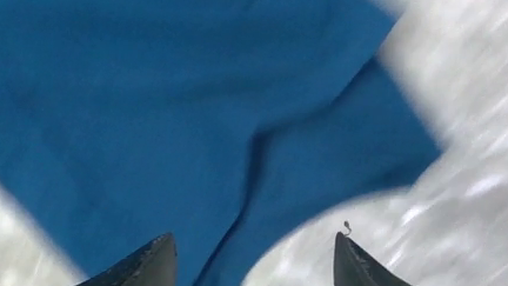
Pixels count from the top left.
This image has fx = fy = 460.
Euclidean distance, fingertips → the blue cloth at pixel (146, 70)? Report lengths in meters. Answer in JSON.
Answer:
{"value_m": 0.140}
